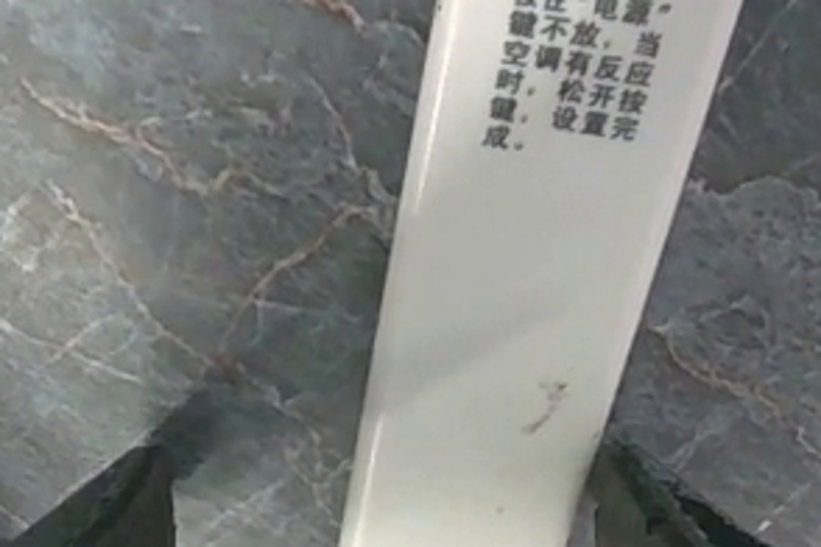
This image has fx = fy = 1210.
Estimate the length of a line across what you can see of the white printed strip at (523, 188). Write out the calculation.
True size ≈ 2.8 cm
Edges: (411, 153), (666, 233)
Size in pixels = √((666 − 411)² + (233 − 153)²) = 267 px
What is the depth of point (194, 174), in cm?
13.0
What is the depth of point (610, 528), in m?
0.14
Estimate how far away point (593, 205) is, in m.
0.13
